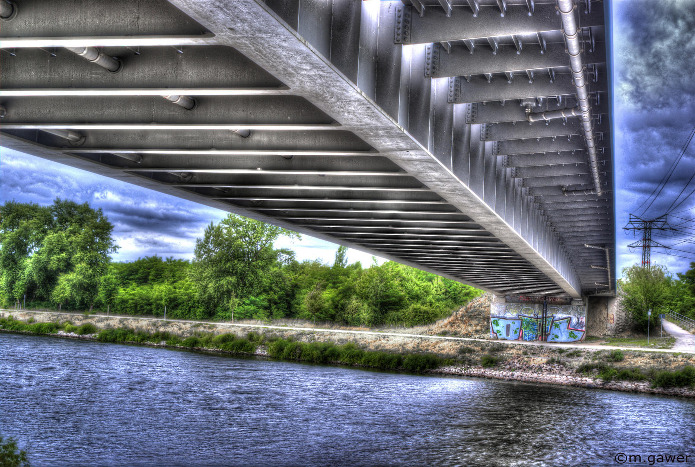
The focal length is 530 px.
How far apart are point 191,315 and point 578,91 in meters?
66.1

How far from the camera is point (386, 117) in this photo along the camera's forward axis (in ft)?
24.3

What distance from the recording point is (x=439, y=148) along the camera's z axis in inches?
376

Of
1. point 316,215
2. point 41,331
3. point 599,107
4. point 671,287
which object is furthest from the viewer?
point 671,287

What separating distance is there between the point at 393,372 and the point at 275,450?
21962mm

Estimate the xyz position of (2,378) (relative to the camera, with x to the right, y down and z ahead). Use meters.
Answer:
(-16.81, 7.07, 25.81)

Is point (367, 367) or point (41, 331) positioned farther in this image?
point (41, 331)

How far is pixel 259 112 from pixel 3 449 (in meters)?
9.13

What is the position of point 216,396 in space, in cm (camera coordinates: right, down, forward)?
(-613, 760, 2472)

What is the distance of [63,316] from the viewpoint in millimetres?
57000

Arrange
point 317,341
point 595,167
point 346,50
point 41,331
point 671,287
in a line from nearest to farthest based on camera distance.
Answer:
point 346,50
point 595,167
point 317,341
point 41,331
point 671,287

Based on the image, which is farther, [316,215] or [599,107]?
[316,215]

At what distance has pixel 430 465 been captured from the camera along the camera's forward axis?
50.4ft

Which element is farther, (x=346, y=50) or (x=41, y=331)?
(x=41, y=331)

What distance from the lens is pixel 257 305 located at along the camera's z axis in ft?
222

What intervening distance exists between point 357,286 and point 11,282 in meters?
42.5

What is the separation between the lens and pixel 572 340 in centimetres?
5194

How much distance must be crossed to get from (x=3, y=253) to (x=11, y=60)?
6829 centimetres

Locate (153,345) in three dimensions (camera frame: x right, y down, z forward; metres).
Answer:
(-17.77, 10.26, 48.41)

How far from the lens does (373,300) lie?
66438 mm

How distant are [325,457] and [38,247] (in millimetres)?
64079

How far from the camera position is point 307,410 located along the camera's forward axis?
2239 centimetres

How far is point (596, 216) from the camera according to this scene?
59.1 ft
